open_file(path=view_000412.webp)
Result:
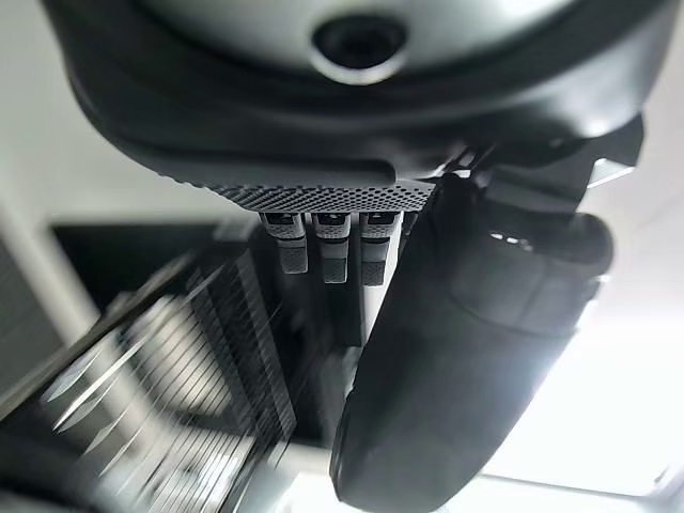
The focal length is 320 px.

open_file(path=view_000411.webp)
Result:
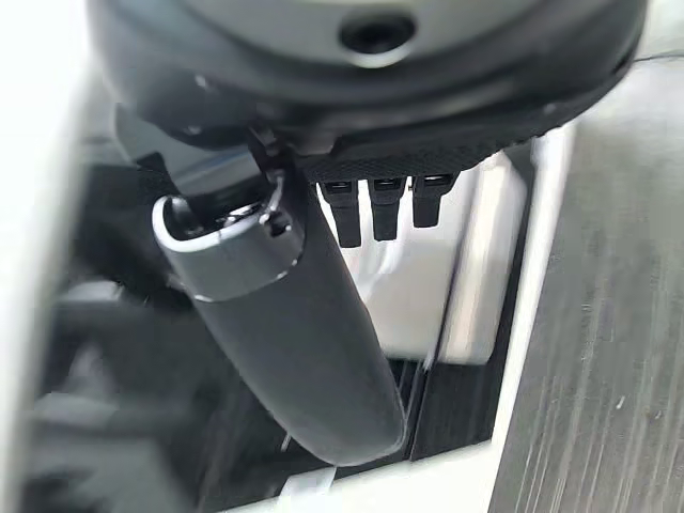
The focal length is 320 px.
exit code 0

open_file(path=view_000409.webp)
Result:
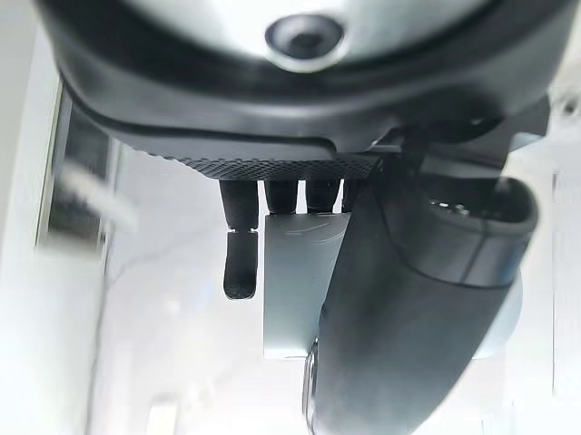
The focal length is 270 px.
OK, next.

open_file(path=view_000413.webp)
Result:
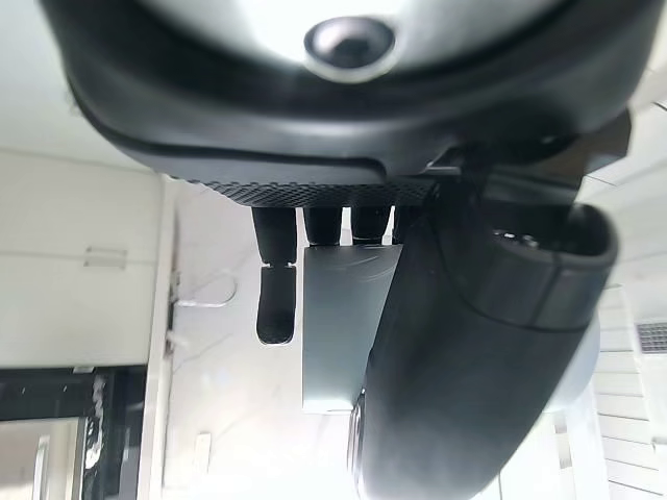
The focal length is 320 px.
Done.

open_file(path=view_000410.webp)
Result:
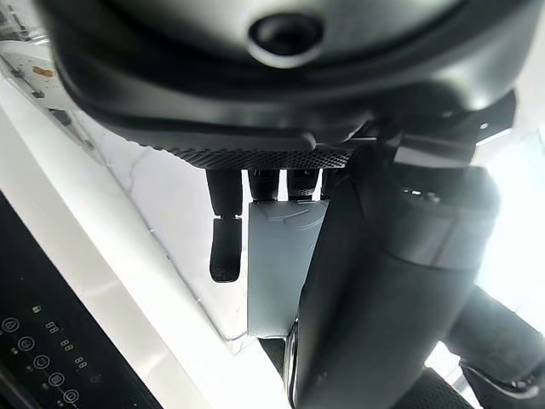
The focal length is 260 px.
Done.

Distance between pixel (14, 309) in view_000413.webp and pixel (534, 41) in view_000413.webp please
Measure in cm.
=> My estimate is 148.7 centimetres.
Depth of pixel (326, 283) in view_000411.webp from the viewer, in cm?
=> About 7.1 centimetres from the camera.
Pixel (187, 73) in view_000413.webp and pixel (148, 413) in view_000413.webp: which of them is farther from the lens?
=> It would be pixel (148, 413) in view_000413.webp.
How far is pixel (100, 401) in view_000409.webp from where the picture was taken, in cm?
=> The depth is 68.5 centimetres.
